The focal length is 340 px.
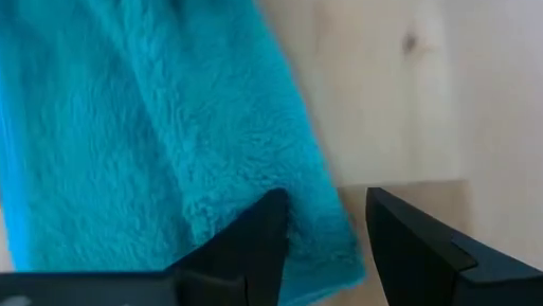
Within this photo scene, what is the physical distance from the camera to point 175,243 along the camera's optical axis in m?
0.120

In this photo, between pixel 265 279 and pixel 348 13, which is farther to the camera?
pixel 348 13

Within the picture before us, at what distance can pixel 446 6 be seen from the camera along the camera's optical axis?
0.120 meters

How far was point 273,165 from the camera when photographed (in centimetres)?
11.8

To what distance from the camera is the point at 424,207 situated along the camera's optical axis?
0.375 ft

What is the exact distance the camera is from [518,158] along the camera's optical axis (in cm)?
11.0

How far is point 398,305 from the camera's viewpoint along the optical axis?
0.264 feet

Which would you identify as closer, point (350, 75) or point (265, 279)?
point (265, 279)

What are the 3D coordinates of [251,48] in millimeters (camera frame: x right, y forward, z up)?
(-7, 127, 39)

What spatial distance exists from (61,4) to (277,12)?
0.083 metres

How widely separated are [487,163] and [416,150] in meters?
0.024

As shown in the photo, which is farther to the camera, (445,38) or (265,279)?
(445,38)

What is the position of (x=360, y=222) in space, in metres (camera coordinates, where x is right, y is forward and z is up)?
(0.031, 0.118, -0.024)

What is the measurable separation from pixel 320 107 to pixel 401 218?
0.189 feet

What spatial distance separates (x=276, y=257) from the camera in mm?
85

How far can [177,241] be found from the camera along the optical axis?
0.394 feet

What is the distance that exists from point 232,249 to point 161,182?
63 mm

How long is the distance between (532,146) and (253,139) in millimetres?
95

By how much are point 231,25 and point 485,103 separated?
3.76 inches

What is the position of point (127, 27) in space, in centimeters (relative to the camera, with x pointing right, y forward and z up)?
(-5.3, 12.7, 4.6)

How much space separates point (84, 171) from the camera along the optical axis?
126 mm
